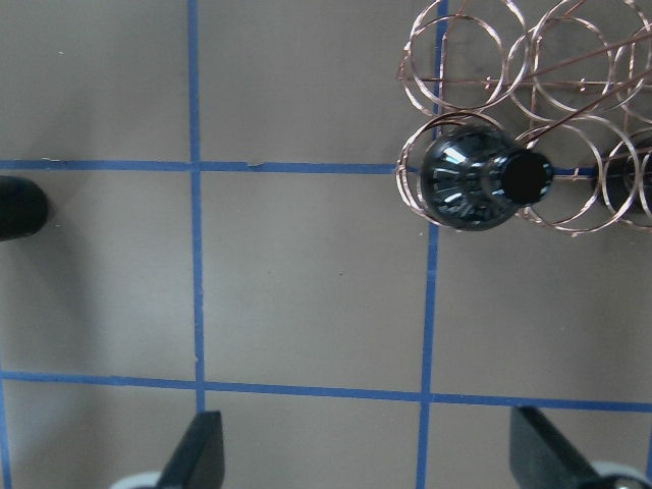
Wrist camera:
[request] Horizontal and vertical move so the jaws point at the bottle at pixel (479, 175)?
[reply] Just 6.9 cm to the right and 8.7 cm up.
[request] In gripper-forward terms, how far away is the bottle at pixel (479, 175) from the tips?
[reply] Roughly 10.3 cm.
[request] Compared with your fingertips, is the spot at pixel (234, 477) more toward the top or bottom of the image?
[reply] The spot at pixel (234, 477) is nearer the bottom of the image than the fingertips.
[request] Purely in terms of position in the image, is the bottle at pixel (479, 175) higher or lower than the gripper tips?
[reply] In the image, the bottle at pixel (479, 175) appears higher than the gripper tips.
